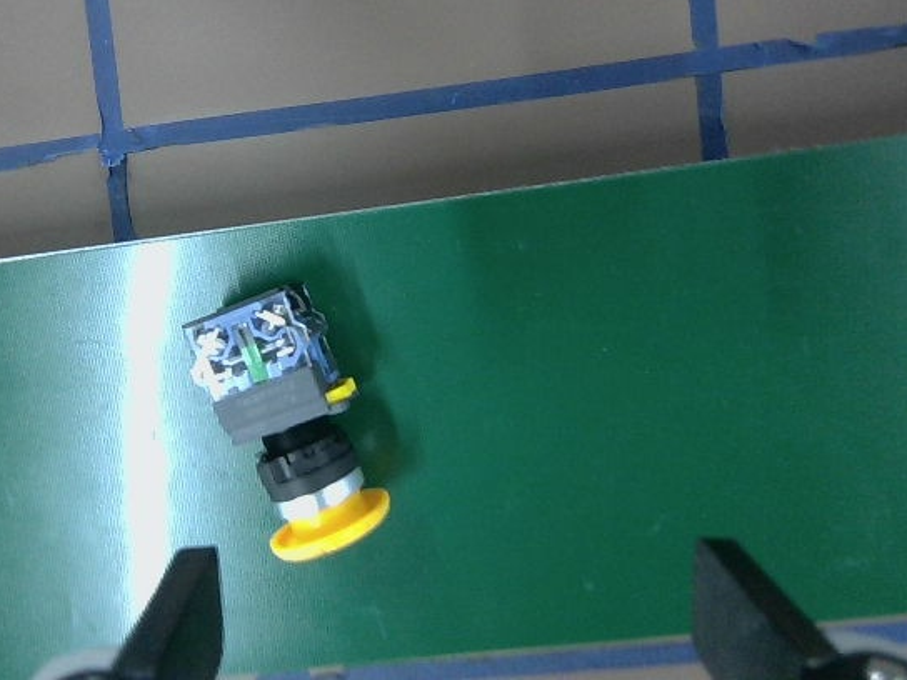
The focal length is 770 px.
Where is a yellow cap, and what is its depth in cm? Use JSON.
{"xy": [302, 539], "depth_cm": 23.5}
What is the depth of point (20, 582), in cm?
26.3
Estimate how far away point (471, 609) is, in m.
0.249
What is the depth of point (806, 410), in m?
0.238
